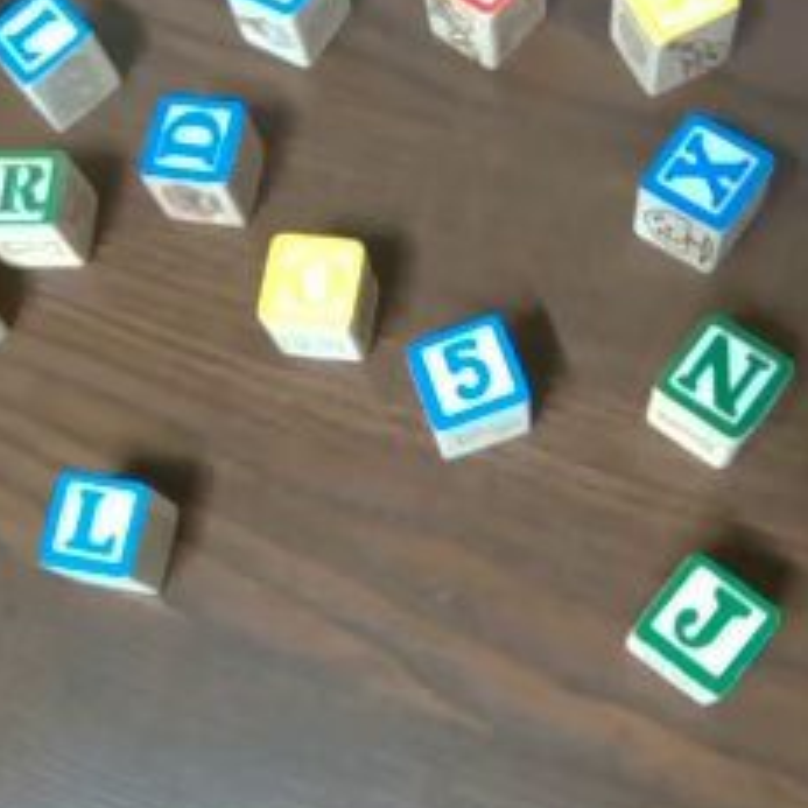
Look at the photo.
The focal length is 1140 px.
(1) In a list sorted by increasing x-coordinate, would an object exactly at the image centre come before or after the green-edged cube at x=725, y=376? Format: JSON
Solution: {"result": "before"}
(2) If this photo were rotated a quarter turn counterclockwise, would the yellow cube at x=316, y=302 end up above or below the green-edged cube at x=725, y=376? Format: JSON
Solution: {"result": "below"}
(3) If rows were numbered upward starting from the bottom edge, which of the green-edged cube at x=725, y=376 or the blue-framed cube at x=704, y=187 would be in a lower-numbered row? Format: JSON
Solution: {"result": "the green-edged cube"}
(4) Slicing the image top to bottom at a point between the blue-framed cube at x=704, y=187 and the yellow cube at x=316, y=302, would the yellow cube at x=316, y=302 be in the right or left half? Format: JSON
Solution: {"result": "left"}
